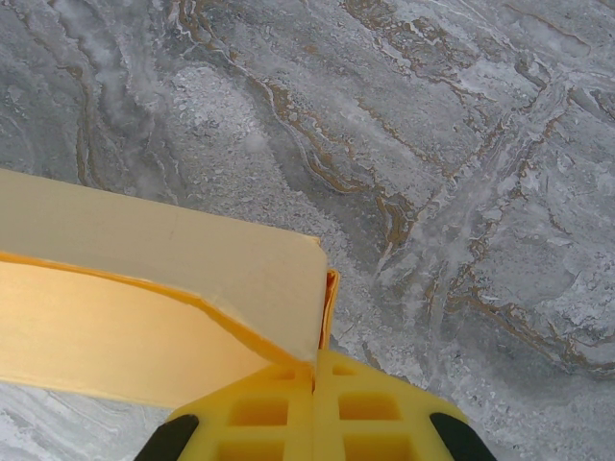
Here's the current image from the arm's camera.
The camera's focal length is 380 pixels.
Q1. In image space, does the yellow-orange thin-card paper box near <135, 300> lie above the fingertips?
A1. Yes

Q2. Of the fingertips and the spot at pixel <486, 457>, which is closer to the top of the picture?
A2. The fingertips

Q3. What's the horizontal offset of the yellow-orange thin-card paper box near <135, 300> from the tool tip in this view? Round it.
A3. Left by 0.04 m

